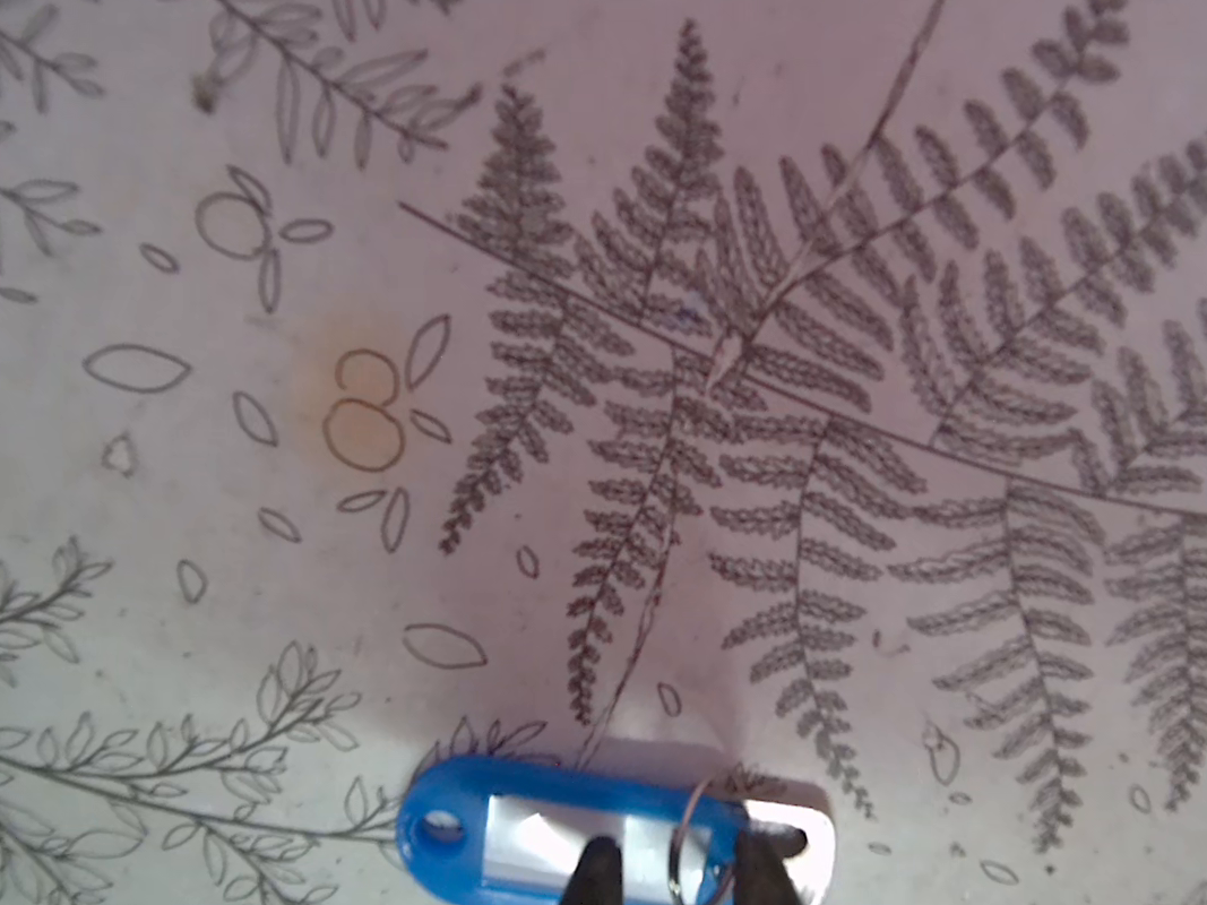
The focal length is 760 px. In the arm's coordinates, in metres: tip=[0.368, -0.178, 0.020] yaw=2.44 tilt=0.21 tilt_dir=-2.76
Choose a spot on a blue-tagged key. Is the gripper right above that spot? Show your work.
Blue-tagged key: pixel (475, 829)
Where the gripper would land: (667, 823)
Gap right in the picture ≈ -0.025 m
Gap up in the picture ≈ 0.001 m
Picture right, in the arm's axes = (cos(yaw), sin(yaw)) = (cos(2.44), sin(2.44)) = (-0.764, 0.645)
Picture up, in the arm's axes = (-sin(yaw), cos(yaw)) = (-0.645, -0.764)
Move = gap right * picture right + gap up * picture up = -0.025 * (-0.764, 0.645) + 0.001 * (-0.645, -0.764) = (0.018, -0.017) m
Target = tip + move = (0.368, -0.178) + (0.018, -0.017) = (0.386, -0.195) m
Length of the move = sqrt(0.018^2 + (-0.017)^2) = 0.025 m
Lined up (within 0.02 m)? 0.025 >= 0.02, so no
